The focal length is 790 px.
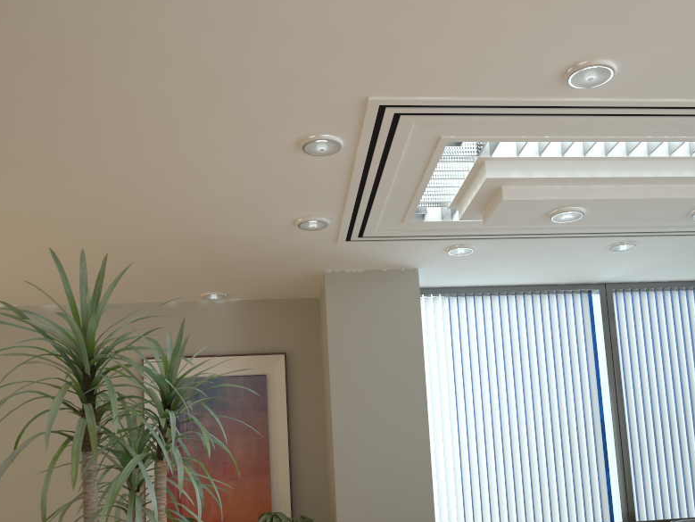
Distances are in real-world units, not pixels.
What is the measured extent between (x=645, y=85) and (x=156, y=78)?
2.24 meters

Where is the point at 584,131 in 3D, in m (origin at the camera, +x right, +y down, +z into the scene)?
(1.26, -0.68, 4.26)

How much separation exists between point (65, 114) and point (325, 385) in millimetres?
3795

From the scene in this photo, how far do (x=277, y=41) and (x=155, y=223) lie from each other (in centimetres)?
230

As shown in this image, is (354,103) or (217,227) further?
(217,227)

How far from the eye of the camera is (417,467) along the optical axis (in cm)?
621

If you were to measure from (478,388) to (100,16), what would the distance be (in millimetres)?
5044

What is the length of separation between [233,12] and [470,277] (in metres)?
4.34

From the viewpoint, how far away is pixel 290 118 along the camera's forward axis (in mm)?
3980

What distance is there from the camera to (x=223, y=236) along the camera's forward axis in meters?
5.65

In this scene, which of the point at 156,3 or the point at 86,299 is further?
the point at 156,3

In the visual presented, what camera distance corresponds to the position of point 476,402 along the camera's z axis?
282 inches

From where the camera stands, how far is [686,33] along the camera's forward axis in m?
3.39

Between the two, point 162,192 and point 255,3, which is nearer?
point 255,3

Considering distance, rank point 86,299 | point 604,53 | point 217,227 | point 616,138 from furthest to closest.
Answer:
1. point 217,227
2. point 616,138
3. point 604,53
4. point 86,299

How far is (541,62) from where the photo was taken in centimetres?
357

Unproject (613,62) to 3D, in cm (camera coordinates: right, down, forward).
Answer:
(118, -87, 360)

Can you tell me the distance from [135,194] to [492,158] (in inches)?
82.7

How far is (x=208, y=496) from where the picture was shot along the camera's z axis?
22.5 ft

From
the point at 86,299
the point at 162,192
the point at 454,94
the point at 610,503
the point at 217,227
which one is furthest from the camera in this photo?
the point at 610,503

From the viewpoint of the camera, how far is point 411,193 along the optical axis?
5.01m

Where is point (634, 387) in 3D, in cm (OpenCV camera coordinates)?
(274, 120, 731)

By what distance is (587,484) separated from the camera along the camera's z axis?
7031 millimetres
